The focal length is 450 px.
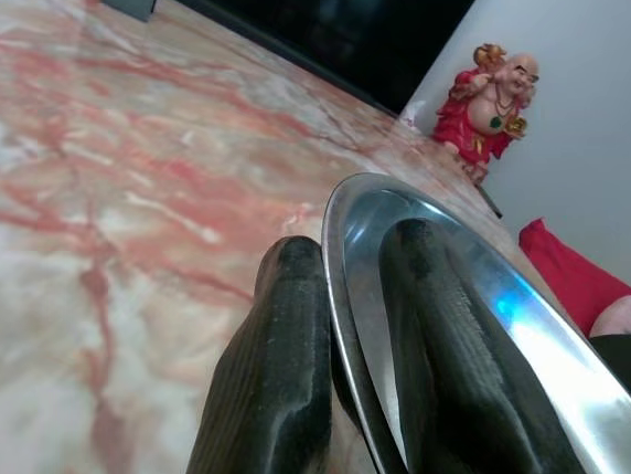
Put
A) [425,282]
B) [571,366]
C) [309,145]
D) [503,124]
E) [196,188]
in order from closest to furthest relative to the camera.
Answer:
[425,282]
[571,366]
[196,188]
[309,145]
[503,124]

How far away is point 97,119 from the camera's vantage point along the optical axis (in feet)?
1.225

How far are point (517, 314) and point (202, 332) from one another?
168 millimetres

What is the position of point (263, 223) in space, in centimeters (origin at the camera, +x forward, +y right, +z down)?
(37.5, -4.3, -1.1)

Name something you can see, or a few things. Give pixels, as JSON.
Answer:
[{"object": "shiny plate", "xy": [495, 301]}]

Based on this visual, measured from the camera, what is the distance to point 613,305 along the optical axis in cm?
95.9

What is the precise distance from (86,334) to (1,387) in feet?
0.136

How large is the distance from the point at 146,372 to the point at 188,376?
0.021 meters

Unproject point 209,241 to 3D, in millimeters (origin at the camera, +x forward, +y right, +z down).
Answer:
(322, -76, 3)

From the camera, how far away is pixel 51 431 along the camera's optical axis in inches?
7.16

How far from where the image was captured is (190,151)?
0.408m

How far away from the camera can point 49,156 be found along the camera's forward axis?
30.9 centimetres

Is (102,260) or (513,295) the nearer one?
(513,295)

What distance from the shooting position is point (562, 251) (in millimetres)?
1053

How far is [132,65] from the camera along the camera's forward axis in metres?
0.494

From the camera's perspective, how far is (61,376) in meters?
0.200

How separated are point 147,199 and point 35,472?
0.194 meters

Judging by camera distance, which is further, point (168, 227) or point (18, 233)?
point (168, 227)
